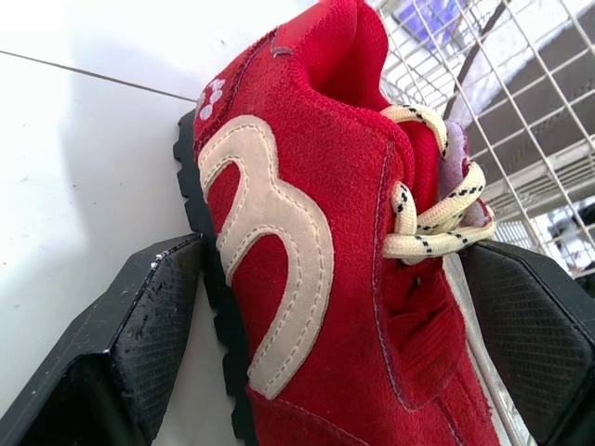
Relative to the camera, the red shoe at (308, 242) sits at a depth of 7.9 cm.
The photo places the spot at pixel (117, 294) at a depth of 6.5 cm.
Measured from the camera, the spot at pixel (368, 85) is 10.4 cm away.
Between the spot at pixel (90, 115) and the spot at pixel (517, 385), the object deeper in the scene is the spot at pixel (90, 115).
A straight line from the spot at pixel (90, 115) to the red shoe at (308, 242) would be 8.0 cm long.
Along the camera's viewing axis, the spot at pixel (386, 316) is 8.0 cm out.
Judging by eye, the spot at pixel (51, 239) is 8.7 cm from the camera.
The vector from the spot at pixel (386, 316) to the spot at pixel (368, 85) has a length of 6.4 cm.
